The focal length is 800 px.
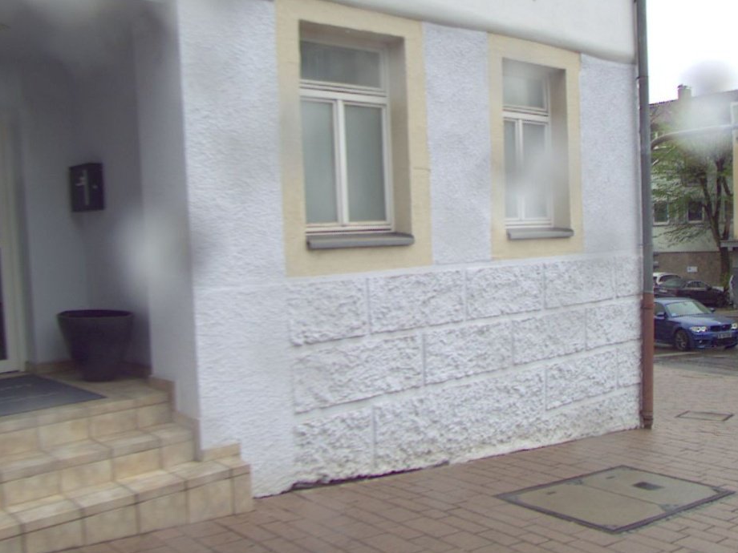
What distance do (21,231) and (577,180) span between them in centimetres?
488

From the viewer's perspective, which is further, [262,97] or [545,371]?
[545,371]

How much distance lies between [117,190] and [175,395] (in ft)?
5.58

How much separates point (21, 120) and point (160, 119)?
1.73 m

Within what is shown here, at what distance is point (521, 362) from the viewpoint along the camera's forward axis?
22.8 feet

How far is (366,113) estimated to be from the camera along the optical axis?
6.16 m

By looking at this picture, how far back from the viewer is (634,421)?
814 cm

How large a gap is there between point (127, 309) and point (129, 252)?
1.36 feet

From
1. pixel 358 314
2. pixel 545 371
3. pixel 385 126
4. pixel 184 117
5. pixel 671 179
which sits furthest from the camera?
pixel 671 179

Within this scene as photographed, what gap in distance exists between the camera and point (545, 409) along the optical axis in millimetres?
7221

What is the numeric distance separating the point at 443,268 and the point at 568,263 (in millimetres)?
1665

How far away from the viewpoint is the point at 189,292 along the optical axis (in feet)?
16.1

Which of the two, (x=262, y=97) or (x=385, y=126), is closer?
(x=262, y=97)

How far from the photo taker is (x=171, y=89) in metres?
4.93

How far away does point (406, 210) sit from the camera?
615cm

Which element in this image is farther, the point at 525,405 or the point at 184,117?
the point at 525,405

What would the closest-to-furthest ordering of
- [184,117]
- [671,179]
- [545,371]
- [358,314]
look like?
1. [184,117]
2. [358,314]
3. [545,371]
4. [671,179]

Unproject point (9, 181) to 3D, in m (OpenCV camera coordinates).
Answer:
(-2.83, -0.72, 6.28)

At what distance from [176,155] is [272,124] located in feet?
2.22

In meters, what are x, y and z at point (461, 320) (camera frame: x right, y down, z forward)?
(0.75, 0.35, 6.47)

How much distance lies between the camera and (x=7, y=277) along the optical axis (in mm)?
6272

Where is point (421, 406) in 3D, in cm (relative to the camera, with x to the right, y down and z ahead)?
(41, 97, 615)

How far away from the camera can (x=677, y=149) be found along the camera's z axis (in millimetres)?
46632
